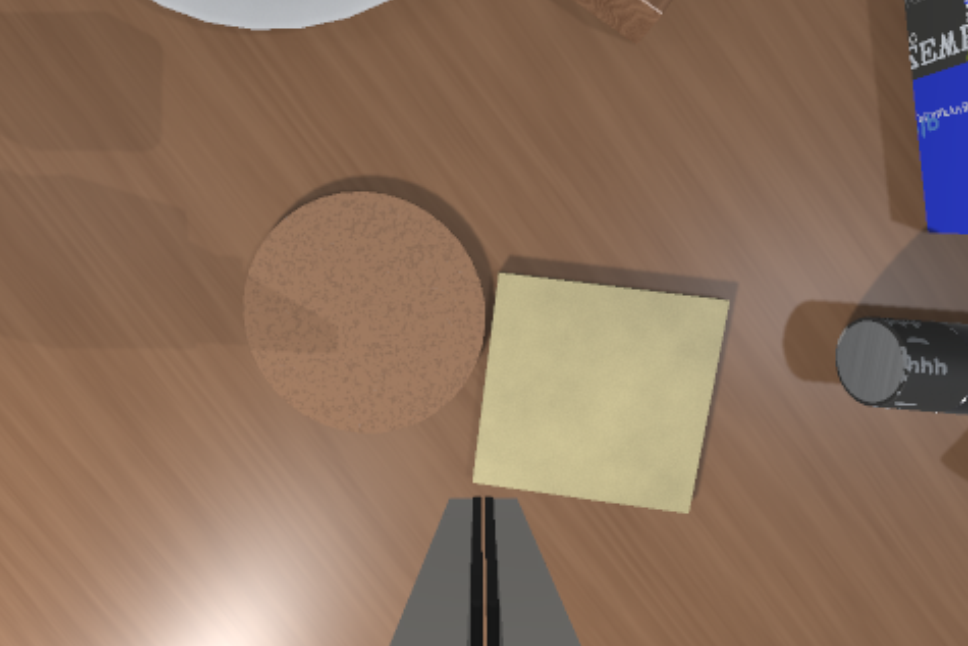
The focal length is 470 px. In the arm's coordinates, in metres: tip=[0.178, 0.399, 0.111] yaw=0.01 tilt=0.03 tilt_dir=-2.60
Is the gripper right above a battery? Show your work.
Battery: at (911, 365)
Going straight down, the gripper lands at: (487, 381)
Gap right in the picture ≈ 0.143 m
Gap up in the picture ≈ 0.017 m
Picture right, in the arm's axes = (cos(yaw), sin(yaw)) = (cos(0.01), sin(0.01)) = (1.000, 0.010)
Picture up, in the arm's axes = (-sin(yaw), cos(yaw)) = (-0.010, 1.000)
Move = gap right * picture right + gap up * picture up = 0.143 * (1.000, 0.010) + 0.017 * (-0.010, 1.000) = (0.143, 0.018) m
New position = tip + move = (0.178, 0.399) + (0.143, 0.018) = (0.321, 0.417) m
Distance to move = sqrt(0.143^2 + 0.018^2) = 0.144 m
Lined up (within 0.02 m)? 0.144 >= 0.02, so no
